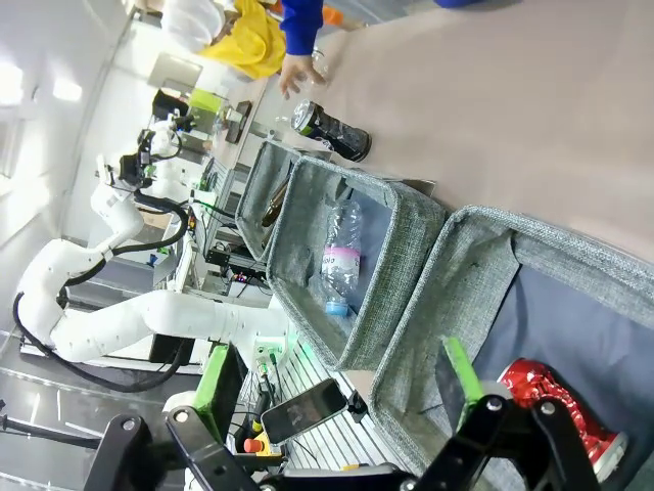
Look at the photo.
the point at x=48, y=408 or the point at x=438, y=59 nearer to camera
The point at x=438, y=59 is closest.
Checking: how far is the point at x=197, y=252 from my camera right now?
I'd estimate 240.7 cm.
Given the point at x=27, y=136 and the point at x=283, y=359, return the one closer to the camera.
The point at x=283, y=359, by the look of it.
